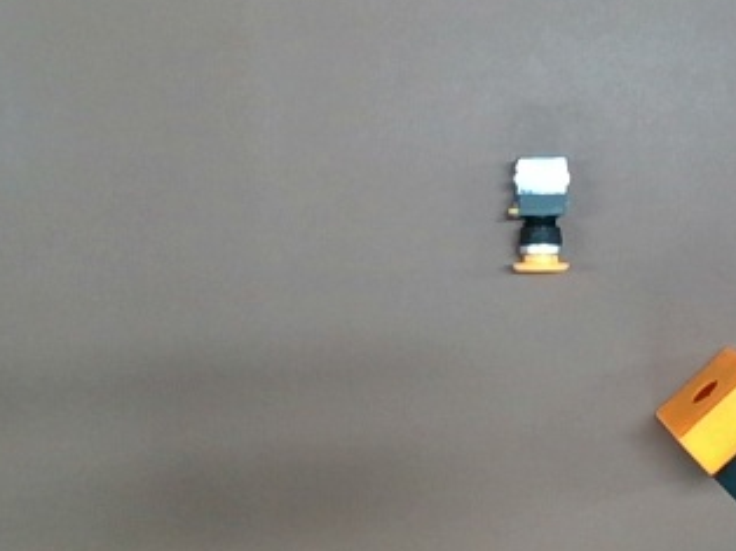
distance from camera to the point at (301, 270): 651mm
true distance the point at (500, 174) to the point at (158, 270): 250mm
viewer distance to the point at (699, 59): 607mm
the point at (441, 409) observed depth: 650mm
